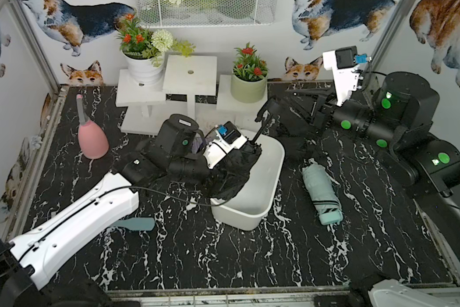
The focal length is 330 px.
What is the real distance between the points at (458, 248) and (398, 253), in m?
0.48
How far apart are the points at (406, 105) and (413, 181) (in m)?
0.10
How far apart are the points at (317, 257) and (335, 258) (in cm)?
4.8
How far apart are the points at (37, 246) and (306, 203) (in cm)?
73.1
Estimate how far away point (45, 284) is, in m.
0.44
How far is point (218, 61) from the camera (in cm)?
99.0
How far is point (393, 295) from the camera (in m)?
0.60
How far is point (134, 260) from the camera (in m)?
0.84
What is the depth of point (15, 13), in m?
0.99
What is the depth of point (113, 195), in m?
0.50
